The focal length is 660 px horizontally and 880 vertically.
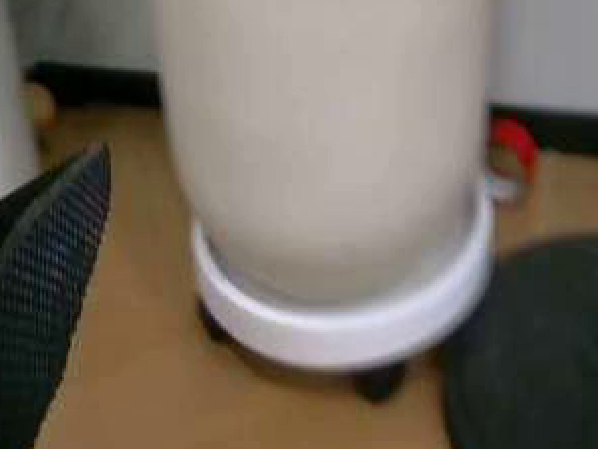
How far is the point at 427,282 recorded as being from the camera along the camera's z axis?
2.467 ft

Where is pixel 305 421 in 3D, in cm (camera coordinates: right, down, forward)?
(0.9, 17.1, 78.2)

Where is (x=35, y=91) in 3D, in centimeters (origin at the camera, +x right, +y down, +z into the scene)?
(-54.6, -20.9, 136.3)

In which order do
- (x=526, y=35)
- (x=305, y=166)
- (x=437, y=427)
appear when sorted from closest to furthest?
(x=305, y=166), (x=437, y=427), (x=526, y=35)

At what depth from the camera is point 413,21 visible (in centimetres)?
60.1

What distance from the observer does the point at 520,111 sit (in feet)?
3.575

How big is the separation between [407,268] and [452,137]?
12.4 cm

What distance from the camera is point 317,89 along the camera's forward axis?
2.005 feet

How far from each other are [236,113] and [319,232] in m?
0.125

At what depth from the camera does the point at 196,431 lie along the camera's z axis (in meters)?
0.793

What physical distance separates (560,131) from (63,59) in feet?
3.361

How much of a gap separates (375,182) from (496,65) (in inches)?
20.58

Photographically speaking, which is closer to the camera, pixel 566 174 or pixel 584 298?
pixel 584 298

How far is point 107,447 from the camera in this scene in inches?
31.25

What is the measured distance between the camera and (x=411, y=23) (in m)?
0.601

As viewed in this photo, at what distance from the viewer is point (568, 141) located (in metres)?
1.080

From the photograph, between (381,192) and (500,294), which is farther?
(500,294)

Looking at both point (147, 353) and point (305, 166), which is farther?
point (147, 353)

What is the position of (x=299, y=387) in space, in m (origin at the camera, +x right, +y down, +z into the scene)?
(0.002, 0.148, 0.819)

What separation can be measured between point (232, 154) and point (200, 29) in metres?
0.100

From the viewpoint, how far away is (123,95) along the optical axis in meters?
1.398

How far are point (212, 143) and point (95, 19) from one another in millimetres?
792

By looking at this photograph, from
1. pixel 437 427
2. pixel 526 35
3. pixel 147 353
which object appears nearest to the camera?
pixel 437 427
